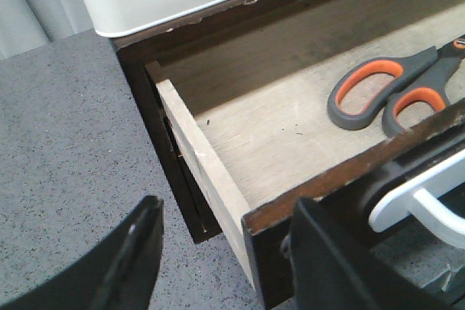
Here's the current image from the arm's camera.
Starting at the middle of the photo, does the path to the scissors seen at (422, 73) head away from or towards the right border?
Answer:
Towards.
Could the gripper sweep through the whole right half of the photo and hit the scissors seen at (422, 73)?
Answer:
Yes.
